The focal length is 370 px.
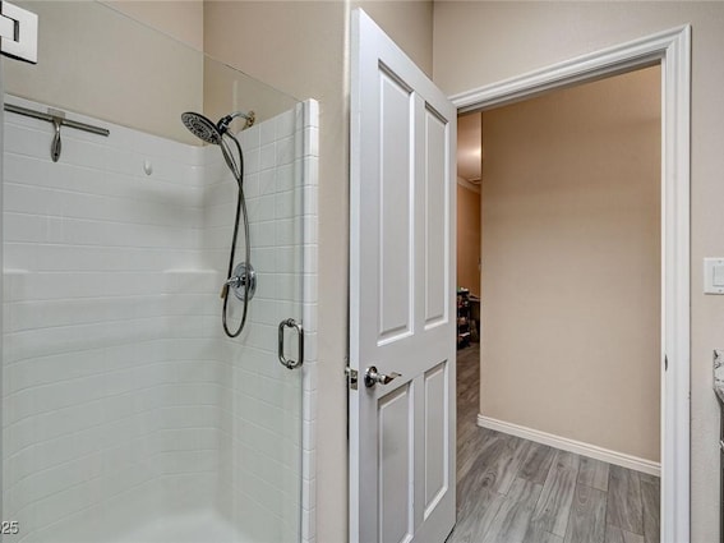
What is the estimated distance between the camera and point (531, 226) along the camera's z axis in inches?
107

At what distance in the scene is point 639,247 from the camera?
2.33 meters

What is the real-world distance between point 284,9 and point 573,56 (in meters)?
1.15

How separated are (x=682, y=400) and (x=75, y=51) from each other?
2.43 meters

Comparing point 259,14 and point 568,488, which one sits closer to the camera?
point 259,14

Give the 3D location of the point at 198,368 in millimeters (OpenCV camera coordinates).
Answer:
(-771, 457, 1725)

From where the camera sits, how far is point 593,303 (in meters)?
2.48

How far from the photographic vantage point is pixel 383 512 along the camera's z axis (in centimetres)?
125

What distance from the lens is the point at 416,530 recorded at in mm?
1439

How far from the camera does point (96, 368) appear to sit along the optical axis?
149 centimetres

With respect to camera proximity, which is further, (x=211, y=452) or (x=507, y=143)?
(x=507, y=143)

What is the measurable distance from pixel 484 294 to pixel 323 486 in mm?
2031

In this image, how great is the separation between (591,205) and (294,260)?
2.13 m

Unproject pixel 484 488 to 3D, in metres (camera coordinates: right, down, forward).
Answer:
(0.69, 1.22, 2.09)

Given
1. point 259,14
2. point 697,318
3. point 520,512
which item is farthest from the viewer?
point 520,512

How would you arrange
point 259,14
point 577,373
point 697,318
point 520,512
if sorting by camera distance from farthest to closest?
point 577,373, point 520,512, point 259,14, point 697,318

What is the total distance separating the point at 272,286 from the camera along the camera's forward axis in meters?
1.50

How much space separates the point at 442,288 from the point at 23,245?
1.53 meters

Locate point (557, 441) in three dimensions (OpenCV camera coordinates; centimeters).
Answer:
(134, 117, 258)

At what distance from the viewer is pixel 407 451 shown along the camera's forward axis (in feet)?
4.50

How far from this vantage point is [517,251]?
278cm

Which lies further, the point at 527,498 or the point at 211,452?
the point at 527,498

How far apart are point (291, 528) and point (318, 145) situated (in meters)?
1.42
